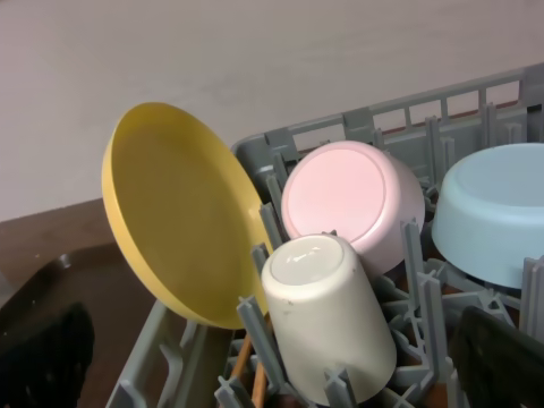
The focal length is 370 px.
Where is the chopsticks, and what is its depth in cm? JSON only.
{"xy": [241, 360], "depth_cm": 26.6}
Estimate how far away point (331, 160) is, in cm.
29.8
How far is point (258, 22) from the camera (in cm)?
53.2
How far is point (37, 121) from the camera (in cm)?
65.9
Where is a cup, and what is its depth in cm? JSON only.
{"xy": [324, 300], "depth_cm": 19.1}
